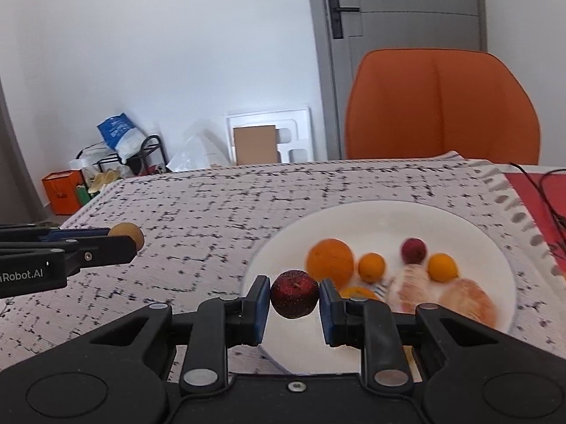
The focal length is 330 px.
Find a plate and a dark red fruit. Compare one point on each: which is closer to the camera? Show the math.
Plate: at (461, 242), depth: about 25.5 cm
Dark red fruit: at (294, 294), depth: about 11.9 cm
Comparison: 11.9 < 25.5
Answer: dark red fruit
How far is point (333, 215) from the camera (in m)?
0.310
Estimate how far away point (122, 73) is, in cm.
169.7
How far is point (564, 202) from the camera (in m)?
0.329
